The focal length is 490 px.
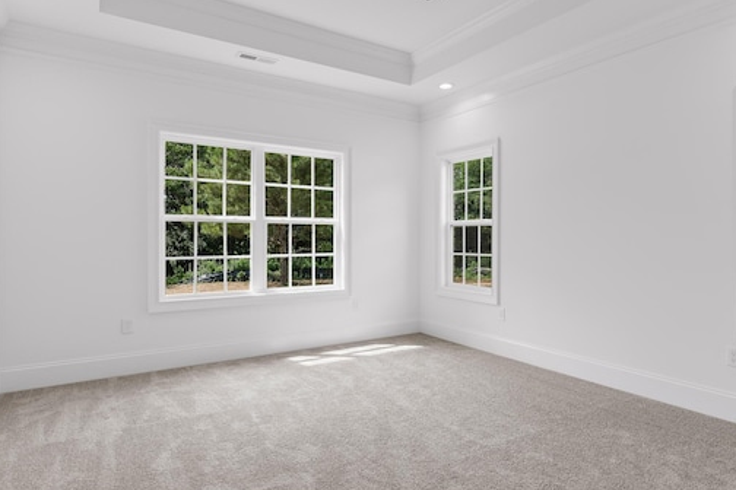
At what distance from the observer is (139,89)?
4206mm

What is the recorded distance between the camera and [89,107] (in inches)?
158

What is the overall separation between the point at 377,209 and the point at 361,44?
5.87 feet

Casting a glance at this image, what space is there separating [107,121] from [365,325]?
3162 mm

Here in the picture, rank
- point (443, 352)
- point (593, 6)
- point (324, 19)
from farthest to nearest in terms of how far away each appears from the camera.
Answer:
point (443, 352)
point (324, 19)
point (593, 6)

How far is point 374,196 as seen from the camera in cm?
551

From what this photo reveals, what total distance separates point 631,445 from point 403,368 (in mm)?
1982

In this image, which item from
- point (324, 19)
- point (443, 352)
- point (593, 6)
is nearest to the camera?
point (593, 6)

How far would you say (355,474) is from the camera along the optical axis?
2426 mm

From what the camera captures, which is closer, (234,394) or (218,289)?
(234,394)

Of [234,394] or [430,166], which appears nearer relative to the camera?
[234,394]

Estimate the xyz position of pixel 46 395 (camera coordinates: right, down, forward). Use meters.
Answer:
(-2.31, 1.08, 3.66)

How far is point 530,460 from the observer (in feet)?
8.34

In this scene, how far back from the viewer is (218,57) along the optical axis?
14.0ft

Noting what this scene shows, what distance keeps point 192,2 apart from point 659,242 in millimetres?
3873

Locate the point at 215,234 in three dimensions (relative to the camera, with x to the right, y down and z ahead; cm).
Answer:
(-143, -11, 468)

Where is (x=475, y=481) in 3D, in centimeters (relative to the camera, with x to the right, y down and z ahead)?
(51, 113, 233)

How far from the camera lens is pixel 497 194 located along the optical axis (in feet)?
15.6

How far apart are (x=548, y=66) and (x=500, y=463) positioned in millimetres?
3261

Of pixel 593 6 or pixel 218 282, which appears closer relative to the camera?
pixel 593 6

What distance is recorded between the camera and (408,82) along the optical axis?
484 cm

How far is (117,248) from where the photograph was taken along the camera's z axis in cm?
415

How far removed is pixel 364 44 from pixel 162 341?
3228mm
